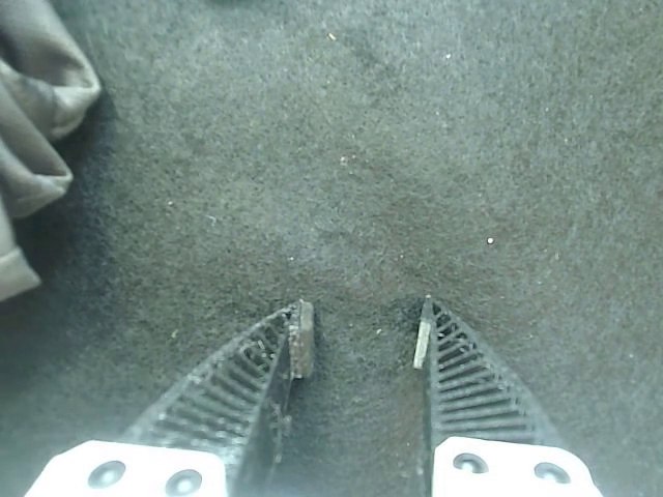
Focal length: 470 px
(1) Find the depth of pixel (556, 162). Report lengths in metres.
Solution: About 0.131 m.
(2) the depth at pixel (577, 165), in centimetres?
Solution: Looks like 13.1 cm.
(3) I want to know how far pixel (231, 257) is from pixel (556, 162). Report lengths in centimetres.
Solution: roughly 9.6 cm
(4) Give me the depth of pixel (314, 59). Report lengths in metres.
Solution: 0.136 m.
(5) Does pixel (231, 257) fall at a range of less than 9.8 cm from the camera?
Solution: no
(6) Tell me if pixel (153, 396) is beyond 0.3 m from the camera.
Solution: no
